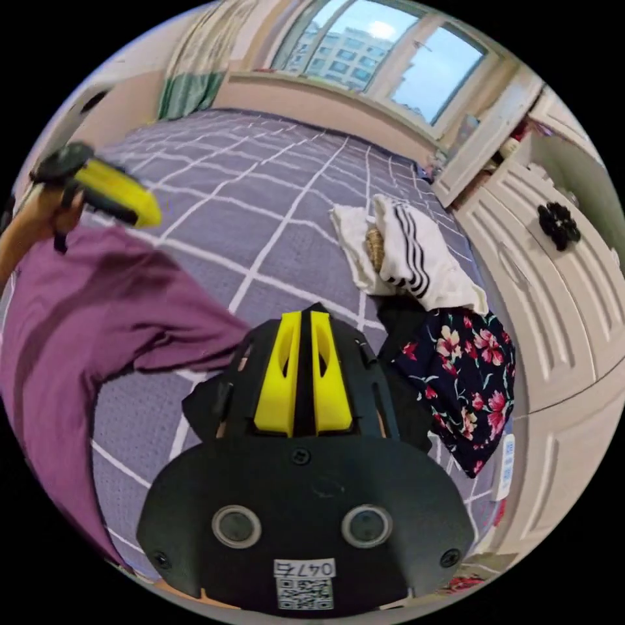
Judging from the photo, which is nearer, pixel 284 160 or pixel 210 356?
pixel 210 356

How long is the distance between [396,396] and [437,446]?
0.146m

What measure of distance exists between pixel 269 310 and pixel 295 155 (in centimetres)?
68.8

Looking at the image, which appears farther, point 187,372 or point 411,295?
point 411,295

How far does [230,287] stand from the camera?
239mm

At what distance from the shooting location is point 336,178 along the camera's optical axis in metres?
0.526

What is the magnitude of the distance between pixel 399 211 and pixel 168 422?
0.462 meters

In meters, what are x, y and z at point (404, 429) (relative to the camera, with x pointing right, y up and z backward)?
(0.127, -0.150, -0.202)

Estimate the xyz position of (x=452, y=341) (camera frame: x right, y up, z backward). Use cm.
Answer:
(24.2, -4.0, -25.6)

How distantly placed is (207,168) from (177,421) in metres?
0.592

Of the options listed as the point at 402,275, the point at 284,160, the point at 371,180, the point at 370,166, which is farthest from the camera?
the point at 370,166

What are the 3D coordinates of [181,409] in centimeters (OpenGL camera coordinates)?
(-14.2, -10.1, -15.8)

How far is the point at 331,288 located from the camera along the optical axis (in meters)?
0.289

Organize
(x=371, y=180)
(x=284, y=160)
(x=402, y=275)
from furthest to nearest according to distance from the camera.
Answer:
1. (x=371, y=180)
2. (x=284, y=160)
3. (x=402, y=275)

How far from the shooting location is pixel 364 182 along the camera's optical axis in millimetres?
596

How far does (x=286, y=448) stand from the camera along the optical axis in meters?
0.047

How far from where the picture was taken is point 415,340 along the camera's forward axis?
0.257 m

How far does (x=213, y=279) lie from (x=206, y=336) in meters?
0.088

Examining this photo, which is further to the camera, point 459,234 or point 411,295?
point 459,234

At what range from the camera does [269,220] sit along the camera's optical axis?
0.322 m

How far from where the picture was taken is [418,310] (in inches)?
11.25

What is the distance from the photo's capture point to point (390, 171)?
2.927ft

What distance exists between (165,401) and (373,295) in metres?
0.347
